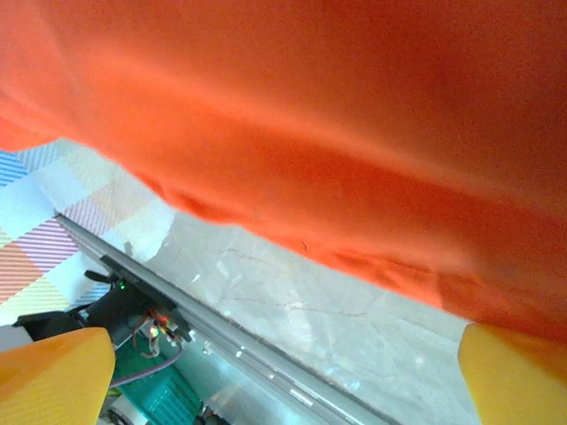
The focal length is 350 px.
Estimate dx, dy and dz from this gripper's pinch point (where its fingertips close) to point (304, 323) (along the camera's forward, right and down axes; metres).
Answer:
(0.089, 0.012, 0.023)

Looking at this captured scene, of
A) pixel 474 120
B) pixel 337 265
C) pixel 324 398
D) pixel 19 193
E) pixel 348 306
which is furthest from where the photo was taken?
pixel 19 193

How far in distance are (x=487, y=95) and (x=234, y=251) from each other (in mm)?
145

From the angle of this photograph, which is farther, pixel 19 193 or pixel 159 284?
pixel 19 193

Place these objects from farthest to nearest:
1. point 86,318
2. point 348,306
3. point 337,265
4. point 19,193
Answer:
point 19,193
point 86,318
point 348,306
point 337,265

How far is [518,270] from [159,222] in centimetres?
21.3

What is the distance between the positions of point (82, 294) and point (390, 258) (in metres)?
0.77

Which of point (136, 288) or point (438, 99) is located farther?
point (136, 288)

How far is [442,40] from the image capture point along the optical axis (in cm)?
5.7

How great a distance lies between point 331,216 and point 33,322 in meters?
0.42

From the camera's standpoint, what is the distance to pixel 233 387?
0.43 metres

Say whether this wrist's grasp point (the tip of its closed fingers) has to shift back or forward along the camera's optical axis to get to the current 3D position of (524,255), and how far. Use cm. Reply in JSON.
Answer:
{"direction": "back", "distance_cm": 1.9}

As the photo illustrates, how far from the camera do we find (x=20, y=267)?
0.62 meters

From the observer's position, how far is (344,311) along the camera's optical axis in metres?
0.15

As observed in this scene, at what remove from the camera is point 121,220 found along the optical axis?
0.31 meters

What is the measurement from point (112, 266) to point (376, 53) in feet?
1.60

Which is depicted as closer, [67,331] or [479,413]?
[479,413]

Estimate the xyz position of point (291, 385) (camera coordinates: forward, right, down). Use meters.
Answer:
(0.249, 0.008, 0.124)

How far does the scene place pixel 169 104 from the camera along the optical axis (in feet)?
0.36

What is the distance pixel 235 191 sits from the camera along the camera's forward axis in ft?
0.39

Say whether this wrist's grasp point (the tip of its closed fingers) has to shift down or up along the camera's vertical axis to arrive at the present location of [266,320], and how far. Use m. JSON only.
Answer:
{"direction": "down", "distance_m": 0.032}

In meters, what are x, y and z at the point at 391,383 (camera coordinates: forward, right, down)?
(0.159, 0.051, 0.078)

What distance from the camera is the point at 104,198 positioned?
30.5cm

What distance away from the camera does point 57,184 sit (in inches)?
16.62

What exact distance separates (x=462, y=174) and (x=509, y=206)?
11mm

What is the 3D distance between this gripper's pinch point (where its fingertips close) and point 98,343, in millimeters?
48

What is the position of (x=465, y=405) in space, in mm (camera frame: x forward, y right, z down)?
(130, 70, 73)
